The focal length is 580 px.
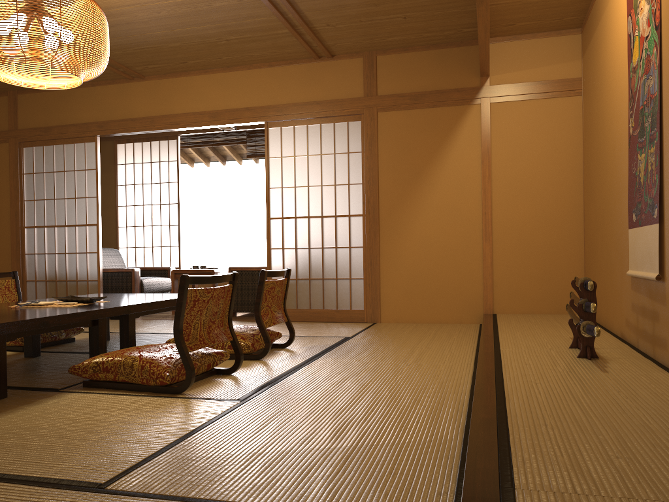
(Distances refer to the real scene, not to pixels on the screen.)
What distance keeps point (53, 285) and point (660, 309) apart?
9.36m

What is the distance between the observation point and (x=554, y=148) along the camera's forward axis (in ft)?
16.2

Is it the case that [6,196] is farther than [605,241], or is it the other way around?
[6,196]

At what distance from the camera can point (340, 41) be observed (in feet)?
16.6

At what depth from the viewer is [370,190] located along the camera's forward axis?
534cm

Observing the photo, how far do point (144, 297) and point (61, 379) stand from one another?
41.0 inches

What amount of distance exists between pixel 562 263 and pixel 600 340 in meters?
1.60

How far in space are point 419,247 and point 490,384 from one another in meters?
2.99

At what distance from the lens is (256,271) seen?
604 centimetres

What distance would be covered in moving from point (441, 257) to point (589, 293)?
2356 millimetres

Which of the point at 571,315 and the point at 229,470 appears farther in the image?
the point at 571,315

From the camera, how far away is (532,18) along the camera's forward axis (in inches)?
183

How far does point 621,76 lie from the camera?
3.44 metres

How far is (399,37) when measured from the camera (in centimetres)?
500

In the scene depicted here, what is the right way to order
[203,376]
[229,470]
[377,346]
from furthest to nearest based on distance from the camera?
[377,346] > [203,376] > [229,470]

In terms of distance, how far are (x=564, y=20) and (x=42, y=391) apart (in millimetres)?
4584

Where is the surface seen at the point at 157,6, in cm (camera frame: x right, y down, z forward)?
(-132, -190, 432)

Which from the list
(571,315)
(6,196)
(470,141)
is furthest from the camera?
(6,196)

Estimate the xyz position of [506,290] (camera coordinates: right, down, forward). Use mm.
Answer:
(1502, 244, 5053)

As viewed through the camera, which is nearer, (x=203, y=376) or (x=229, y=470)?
(x=229, y=470)

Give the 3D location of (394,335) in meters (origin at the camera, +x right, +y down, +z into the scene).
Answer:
(0.47, 0.57, 4.48)

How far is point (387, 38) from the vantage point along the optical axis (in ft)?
16.5

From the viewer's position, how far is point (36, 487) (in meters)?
1.58
